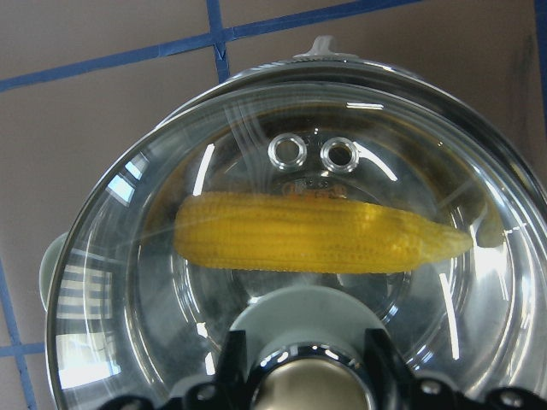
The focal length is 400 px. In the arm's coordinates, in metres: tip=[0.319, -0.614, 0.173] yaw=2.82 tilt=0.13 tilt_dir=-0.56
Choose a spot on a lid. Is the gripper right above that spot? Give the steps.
Lid: at (276, 161)
Where the gripper would land: (305, 350)
Gap right in the picture ≈ -0.019 m
Gap up in the picture ≈ 0.080 m
Picture right, in the arm's axes = (cos(yaw), sin(yaw)) = (cos(2.82), sin(2.82)) = (-0.949, 0.316)
Picture up, in the arm's axes = (-sin(yaw), cos(yaw)) = (-0.316, -0.949)
Move = gap right * picture right + gap up * picture up = -0.019 * (-0.949, 0.316) + 0.080 * (-0.316, -0.949) = (-0.007, -0.082) m
Target = tip + move = (0.319, -0.614) + (-0.007, -0.082) = (0.312, -0.696) m
Distance to move = sqrt((-0.007)^2 + (-0.082)^2) = 0.082 m
Lined up (within 0.02 m)? 0.082 >= 0.02, so no
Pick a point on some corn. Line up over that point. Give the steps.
Corn: at (225, 230)
Where the gripper would land: (305, 350)
Gap right in the picture ≈ -0.049 m
Gap up in the picture ≈ 0.040 m
Picture right, in the arm's axes = (cos(yaw), sin(yaw)) = (cos(2.82), sin(2.82)) = (-0.949, 0.316)
Picture up, in the arm's axes = (-sin(yaw), cos(yaw)) = (-0.316, -0.949)
Move = gap right * picture right + gap up * picture up = -0.049 * (-0.949, 0.316) + 0.040 * (-0.316, -0.949) = (0.034, -0.053) m
Target = tip + move = (0.319, -0.614) + (0.034, -0.053) = (0.353, -0.667) m
Distance to move = sqrt(0.034^2 + (-0.053)^2) = 0.063 m
Already lined up (within 0.02 m)? 0.063 >= 0.02, so no
